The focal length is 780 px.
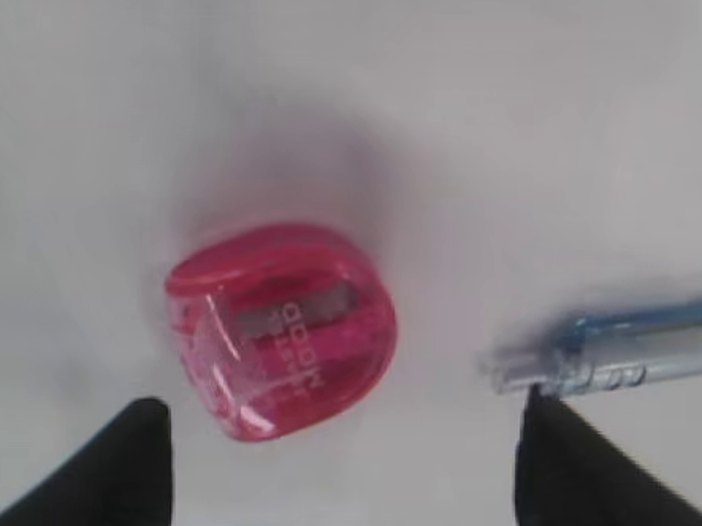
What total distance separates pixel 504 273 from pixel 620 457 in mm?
65

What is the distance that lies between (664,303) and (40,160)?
0.13m

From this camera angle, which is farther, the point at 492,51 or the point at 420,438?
the point at 420,438

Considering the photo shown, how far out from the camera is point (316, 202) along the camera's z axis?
14.9 centimetres

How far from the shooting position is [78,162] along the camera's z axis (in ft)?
0.46

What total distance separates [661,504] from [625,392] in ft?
0.30

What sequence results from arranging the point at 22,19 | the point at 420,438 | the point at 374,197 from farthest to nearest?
the point at 420,438 → the point at 374,197 → the point at 22,19

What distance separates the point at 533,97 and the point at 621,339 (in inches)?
2.14

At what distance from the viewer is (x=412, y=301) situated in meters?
0.16

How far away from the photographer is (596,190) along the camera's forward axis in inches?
6.22

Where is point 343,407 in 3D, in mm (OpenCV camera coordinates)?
(-1, 27, 145)

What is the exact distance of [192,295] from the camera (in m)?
0.14

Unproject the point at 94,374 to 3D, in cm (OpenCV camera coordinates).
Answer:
(-5.0, 2.2, 15.3)

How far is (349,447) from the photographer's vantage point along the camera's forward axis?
16.9 centimetres

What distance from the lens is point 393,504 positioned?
17.6cm

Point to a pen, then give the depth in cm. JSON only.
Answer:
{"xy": [663, 346], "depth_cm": 16.5}

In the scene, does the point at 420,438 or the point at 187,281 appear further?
the point at 420,438

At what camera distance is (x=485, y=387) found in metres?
0.17
